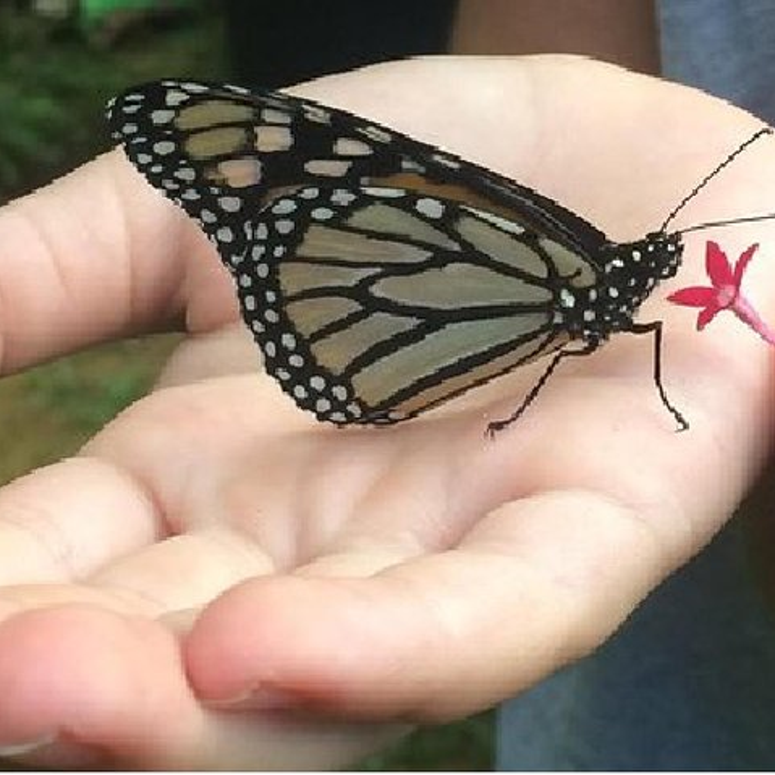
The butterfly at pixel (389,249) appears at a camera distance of 0.244 m.
